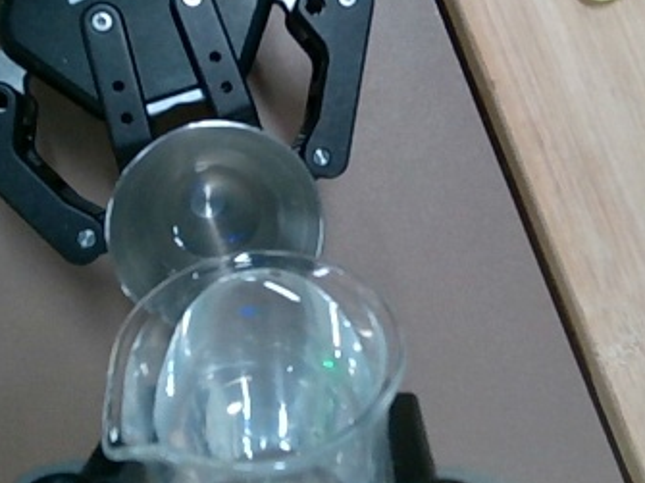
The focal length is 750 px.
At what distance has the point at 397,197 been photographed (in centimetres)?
29.0

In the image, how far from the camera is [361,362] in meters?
0.14

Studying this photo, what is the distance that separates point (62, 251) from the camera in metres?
0.19

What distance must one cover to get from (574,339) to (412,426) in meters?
0.17

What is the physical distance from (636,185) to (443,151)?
0.07 metres

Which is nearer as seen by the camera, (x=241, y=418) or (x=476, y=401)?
(x=241, y=418)

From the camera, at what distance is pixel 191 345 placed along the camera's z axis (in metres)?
0.14

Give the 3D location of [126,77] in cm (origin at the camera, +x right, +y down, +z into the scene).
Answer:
(-4.8, -4.0, 17.8)

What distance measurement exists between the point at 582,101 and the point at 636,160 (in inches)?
1.20

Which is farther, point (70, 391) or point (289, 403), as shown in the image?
point (70, 391)

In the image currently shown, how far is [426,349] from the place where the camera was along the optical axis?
291 mm

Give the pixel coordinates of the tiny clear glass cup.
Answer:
(255,439)

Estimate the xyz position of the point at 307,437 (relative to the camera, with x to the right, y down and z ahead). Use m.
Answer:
(-0.003, 0.035, 0.137)

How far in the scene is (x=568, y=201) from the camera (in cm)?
27.7

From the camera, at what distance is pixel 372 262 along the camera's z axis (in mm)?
290

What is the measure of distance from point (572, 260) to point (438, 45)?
0.10 metres

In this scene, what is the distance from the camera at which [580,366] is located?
29.6 centimetres

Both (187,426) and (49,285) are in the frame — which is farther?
(49,285)
